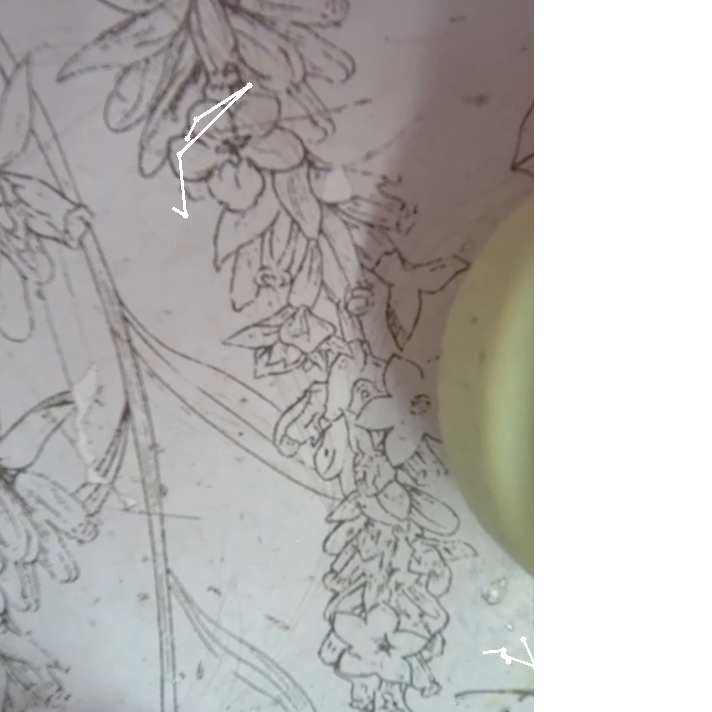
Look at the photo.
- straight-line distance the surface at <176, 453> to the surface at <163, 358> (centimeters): 2
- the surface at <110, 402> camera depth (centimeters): 11
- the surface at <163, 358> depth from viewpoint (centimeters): 11
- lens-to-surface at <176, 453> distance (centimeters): 11
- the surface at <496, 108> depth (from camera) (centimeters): 10
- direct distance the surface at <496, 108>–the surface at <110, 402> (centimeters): 9
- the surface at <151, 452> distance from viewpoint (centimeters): 11
